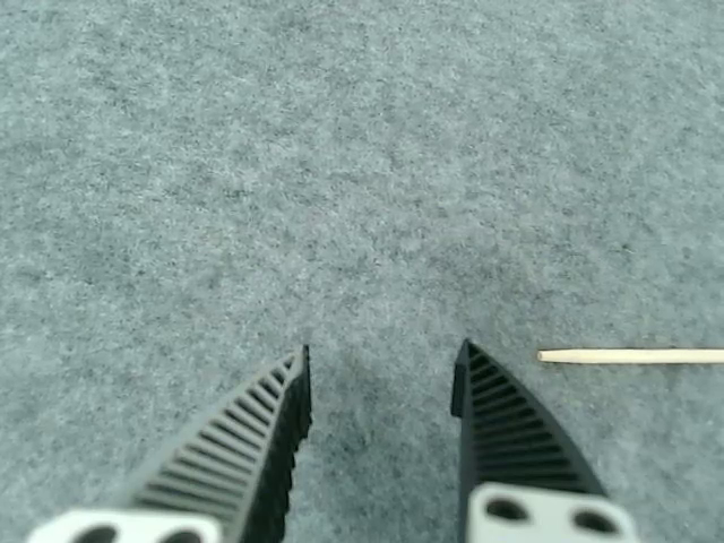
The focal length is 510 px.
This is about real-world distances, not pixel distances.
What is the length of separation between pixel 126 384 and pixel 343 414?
67 mm

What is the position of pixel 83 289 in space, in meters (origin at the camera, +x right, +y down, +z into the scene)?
(-0.089, 0.005, 0.164)

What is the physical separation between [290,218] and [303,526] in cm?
9.9

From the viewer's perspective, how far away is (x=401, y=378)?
6.58 inches

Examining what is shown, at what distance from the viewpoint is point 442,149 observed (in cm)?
20.0

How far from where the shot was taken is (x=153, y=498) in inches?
3.12

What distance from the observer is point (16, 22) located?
19.6cm

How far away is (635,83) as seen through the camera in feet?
0.734

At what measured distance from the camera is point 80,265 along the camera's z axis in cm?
16.7

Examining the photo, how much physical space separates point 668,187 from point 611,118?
0.121 ft

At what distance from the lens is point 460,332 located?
0.175 meters

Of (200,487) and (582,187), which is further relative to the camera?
(582,187)

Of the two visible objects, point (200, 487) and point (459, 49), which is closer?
point (200, 487)

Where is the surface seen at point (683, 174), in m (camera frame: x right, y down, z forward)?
(0.134, -0.041, 0.212)

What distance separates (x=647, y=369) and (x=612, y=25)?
15.8 cm

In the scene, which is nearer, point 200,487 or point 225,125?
point 200,487

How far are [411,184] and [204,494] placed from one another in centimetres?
13.9

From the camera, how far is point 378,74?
209 mm

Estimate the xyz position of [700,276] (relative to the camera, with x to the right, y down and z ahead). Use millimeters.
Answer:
(131, 1, 197)

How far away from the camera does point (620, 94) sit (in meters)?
0.222

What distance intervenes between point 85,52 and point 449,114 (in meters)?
0.143

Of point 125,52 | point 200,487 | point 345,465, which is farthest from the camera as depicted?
point 125,52

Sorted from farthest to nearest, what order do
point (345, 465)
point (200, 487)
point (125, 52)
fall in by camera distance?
point (125, 52), point (345, 465), point (200, 487)
